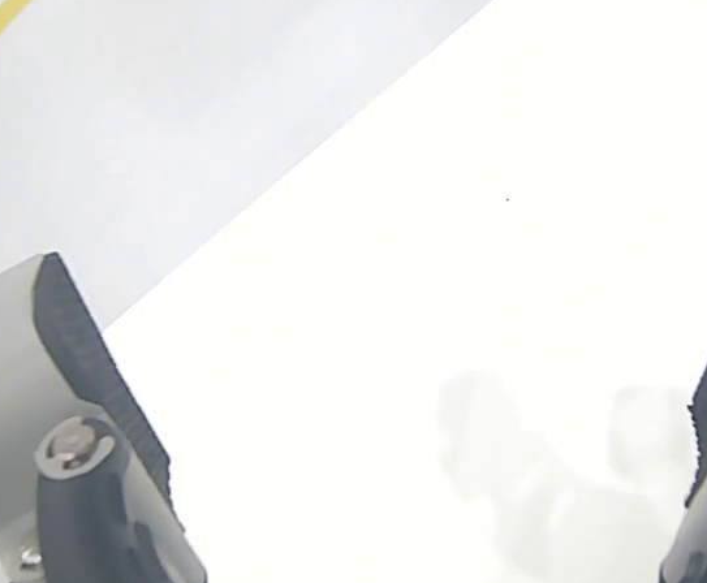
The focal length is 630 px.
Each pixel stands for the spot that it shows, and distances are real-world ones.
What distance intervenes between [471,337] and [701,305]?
0.095 m

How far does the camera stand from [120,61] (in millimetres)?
1397

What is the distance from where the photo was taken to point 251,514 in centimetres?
30.1

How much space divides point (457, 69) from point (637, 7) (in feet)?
0.287

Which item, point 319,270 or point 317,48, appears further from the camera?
point 317,48

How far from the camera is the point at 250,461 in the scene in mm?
307

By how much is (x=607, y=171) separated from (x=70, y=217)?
130.4 centimetres

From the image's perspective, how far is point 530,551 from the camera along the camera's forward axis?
243 millimetres

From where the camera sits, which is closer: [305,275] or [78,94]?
[305,275]

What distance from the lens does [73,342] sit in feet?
0.347

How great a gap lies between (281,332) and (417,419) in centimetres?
8.3

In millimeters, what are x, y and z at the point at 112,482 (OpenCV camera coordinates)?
(-31, 25, 85)

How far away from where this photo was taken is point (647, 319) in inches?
9.45

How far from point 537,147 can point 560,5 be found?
0.073 metres

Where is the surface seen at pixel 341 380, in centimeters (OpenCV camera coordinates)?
(-0.5, 4.2, 29.5)

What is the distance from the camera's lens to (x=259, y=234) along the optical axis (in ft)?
1.096

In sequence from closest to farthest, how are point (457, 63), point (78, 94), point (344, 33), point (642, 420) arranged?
point (642, 420) → point (457, 63) → point (344, 33) → point (78, 94)

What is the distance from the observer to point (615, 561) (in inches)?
8.99

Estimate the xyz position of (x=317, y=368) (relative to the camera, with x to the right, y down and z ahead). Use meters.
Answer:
(-0.017, 0.037, 0.301)

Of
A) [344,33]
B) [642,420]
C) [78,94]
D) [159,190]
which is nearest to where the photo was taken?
[642,420]

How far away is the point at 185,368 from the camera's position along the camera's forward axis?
13.24 inches

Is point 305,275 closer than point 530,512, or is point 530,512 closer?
point 530,512
